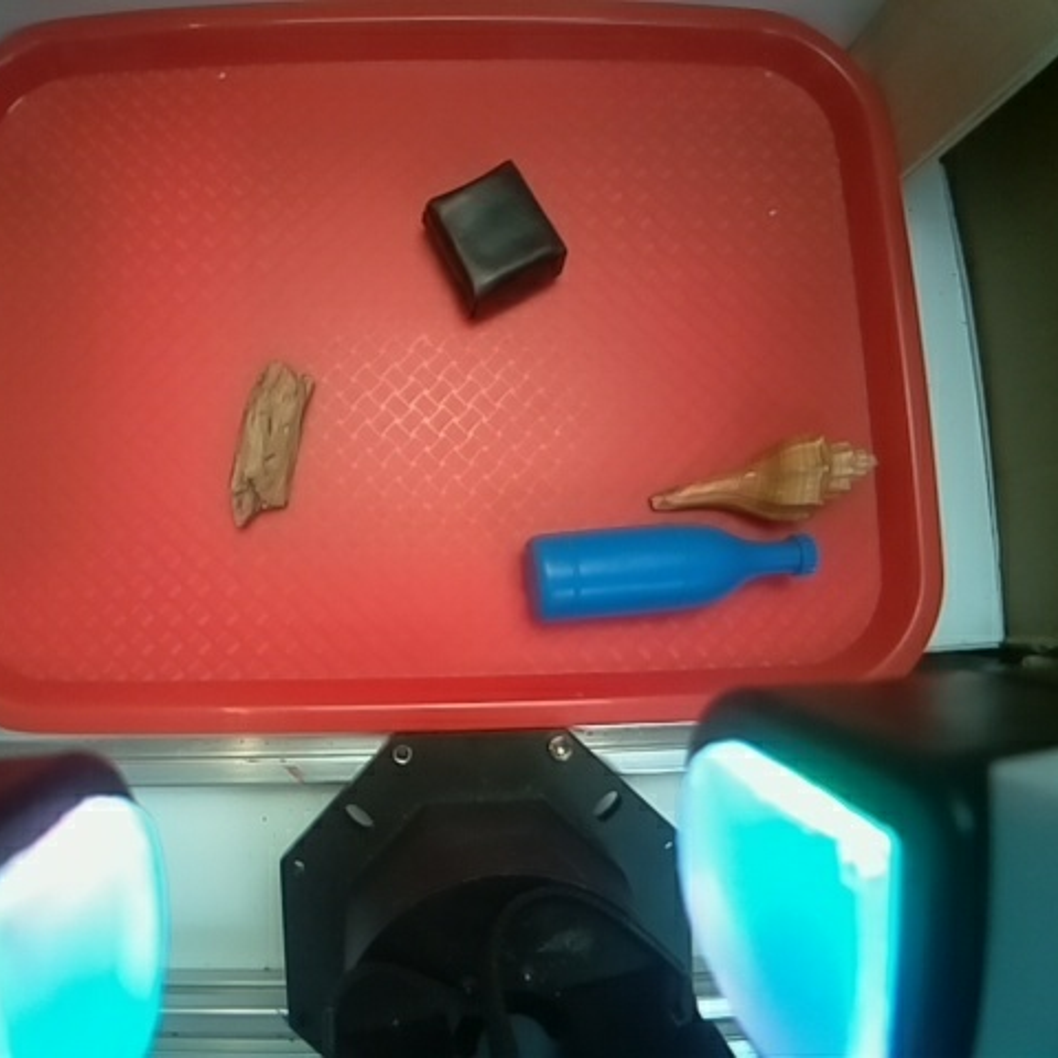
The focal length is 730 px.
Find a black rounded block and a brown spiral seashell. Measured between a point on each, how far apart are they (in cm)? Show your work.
Black rounded block: pixel (499, 234), depth ≈ 27.4 cm
Brown spiral seashell: pixel (772, 477), depth ≈ 27.6 cm
Difference in the image plane ≈ 14.0 cm
Depth difference = 27.6 - 27.4 = 0.2 cm
Total distance = √(difference in the image plane² + depth difference²) = √(14.0² + 0.2²) = 14.0 cm
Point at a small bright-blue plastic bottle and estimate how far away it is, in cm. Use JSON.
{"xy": [660, 576], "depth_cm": 26.6}
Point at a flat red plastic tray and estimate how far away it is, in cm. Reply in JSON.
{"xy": [417, 684], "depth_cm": 28.0}
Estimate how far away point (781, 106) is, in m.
0.303
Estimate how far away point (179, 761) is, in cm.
28.2
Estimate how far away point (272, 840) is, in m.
0.280
